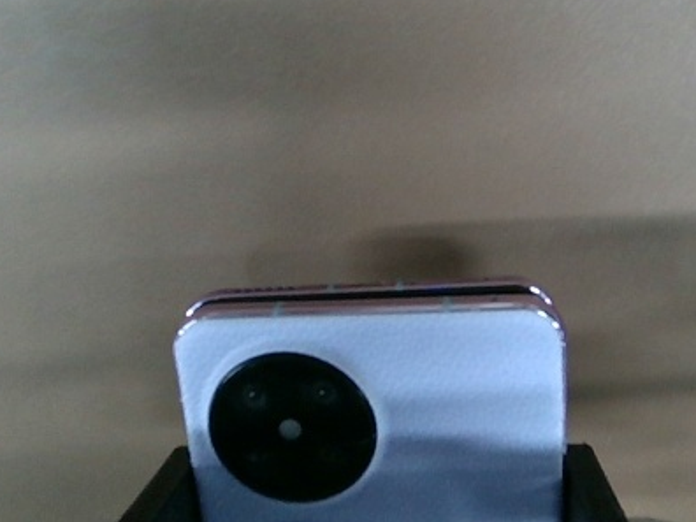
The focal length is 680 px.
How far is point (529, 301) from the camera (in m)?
0.123
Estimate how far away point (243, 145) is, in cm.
16.3
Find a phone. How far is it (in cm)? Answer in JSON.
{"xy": [377, 427], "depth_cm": 12.6}
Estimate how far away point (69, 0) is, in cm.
15.3
